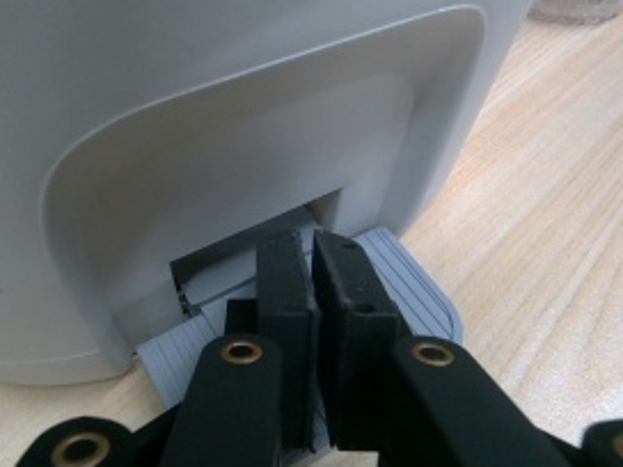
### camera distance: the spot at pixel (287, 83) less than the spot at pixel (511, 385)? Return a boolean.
True

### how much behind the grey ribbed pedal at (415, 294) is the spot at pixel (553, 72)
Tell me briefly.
9.8 cm.

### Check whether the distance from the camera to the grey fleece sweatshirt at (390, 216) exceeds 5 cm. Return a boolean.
I don't see the grey fleece sweatshirt anywhere in the frame.

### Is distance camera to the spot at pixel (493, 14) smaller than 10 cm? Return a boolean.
True

